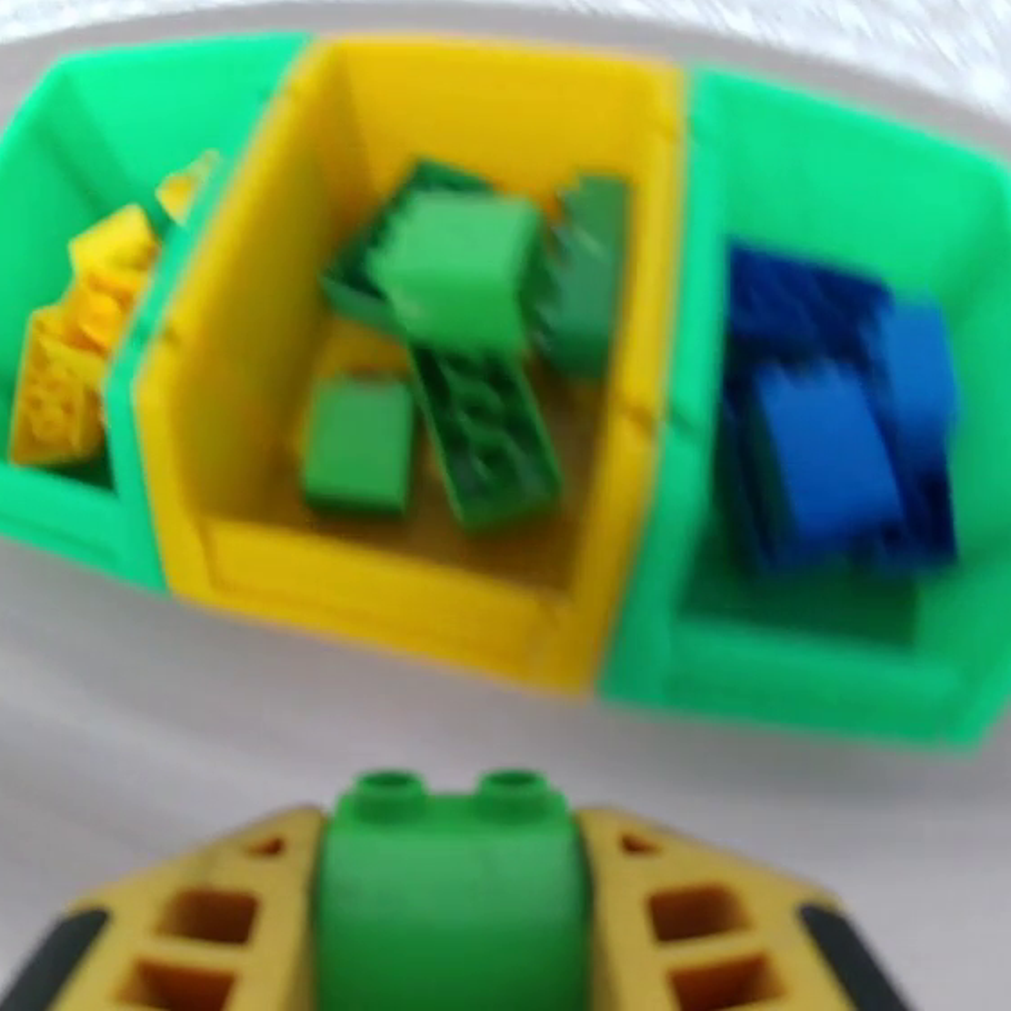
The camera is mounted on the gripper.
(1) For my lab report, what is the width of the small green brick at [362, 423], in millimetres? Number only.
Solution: 32
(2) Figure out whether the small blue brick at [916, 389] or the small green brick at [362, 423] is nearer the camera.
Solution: small blue brick
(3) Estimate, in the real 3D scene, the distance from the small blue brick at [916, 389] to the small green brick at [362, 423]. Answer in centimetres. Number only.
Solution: 16.0
